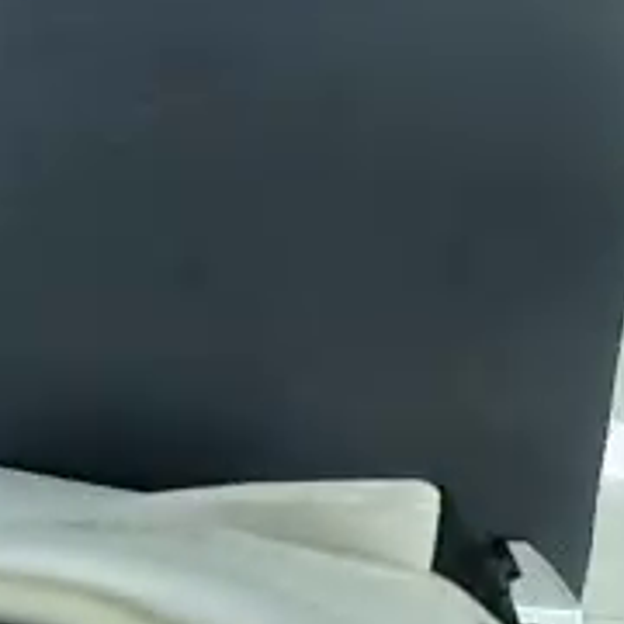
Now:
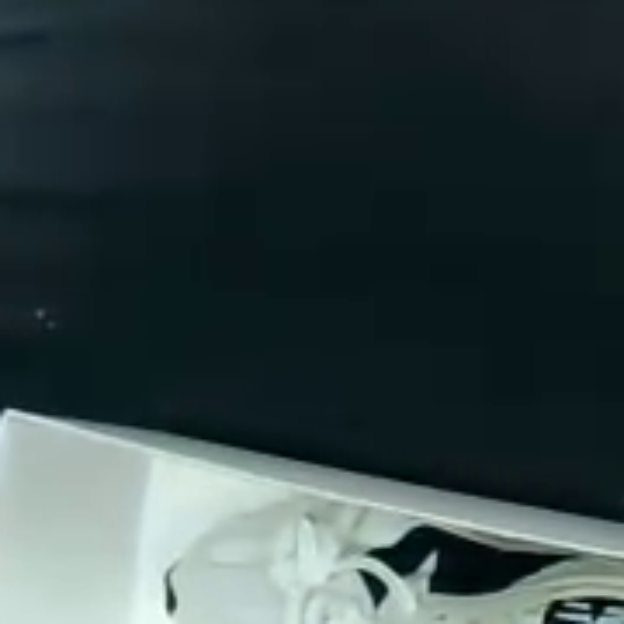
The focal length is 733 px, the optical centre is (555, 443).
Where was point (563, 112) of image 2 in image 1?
[309, 99]
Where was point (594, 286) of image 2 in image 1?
[334, 274]
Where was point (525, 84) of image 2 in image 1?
[274, 74]
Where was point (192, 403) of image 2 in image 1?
out of view
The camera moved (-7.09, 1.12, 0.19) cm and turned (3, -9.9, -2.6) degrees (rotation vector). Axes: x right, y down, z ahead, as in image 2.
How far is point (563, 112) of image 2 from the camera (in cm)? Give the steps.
Same point in image 1: (309, 99)
Lens distortion: too large to triangulate
Estimated depth ≈ 39.8 cm
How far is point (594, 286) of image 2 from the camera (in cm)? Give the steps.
Same point in image 1: (334, 274)
Lens distortion: too large to triangulate
Estimated depth ≈ 39.6 cm
